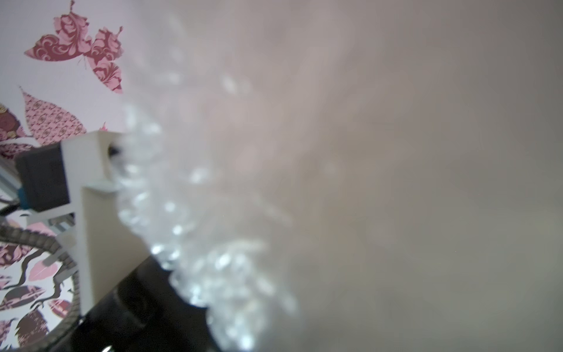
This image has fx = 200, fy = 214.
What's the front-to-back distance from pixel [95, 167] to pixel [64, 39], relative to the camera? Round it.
Approximately 33 cm

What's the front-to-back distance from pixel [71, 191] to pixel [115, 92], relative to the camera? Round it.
Approximately 38 cm

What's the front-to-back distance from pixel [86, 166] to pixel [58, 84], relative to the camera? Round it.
Approximately 34 cm

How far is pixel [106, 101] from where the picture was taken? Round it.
Approximately 47 cm

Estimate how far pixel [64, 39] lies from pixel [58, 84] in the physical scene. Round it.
Approximately 9 cm

